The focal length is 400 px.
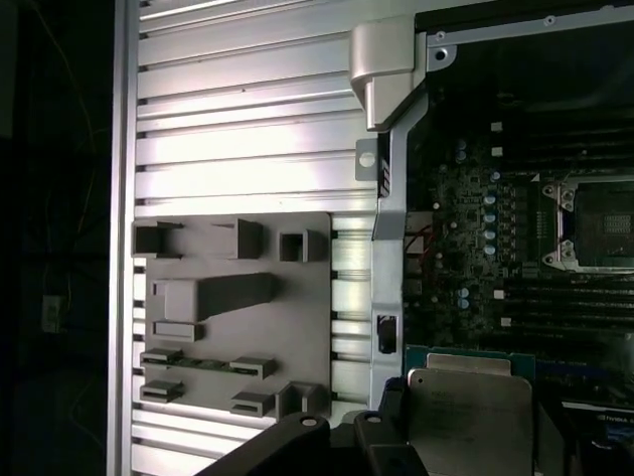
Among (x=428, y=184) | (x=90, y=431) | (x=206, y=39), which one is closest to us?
(x=428, y=184)

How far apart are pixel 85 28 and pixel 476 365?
6.313ft

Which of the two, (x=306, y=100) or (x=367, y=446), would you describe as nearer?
(x=367, y=446)

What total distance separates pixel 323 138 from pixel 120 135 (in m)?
0.223

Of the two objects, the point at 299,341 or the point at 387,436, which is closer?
the point at 387,436

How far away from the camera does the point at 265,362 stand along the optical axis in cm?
34.3

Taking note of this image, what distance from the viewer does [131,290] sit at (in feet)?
1.329

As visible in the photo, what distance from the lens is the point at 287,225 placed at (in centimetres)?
35.8

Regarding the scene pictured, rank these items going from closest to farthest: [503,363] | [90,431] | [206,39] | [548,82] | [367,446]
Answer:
1. [367,446]
2. [503,363]
3. [548,82]
4. [206,39]
5. [90,431]

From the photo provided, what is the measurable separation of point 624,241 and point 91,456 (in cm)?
189.2

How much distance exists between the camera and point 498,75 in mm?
227

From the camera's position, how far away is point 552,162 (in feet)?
0.931

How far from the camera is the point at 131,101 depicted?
419mm

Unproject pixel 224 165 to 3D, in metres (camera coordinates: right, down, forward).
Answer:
(-0.089, -0.070, 0.385)

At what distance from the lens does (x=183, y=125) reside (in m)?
0.402

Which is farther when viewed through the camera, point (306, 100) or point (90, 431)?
point (90, 431)

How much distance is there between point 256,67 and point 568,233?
299 mm

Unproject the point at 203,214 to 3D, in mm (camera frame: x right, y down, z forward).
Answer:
(-109, -22, 384)

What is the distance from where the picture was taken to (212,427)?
1.215ft

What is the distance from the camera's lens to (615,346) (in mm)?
268

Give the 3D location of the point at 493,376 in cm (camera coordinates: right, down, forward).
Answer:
(6.6, 5.2, 14.7)

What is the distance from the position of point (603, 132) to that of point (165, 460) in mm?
467

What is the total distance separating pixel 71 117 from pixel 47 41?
1.136 feet
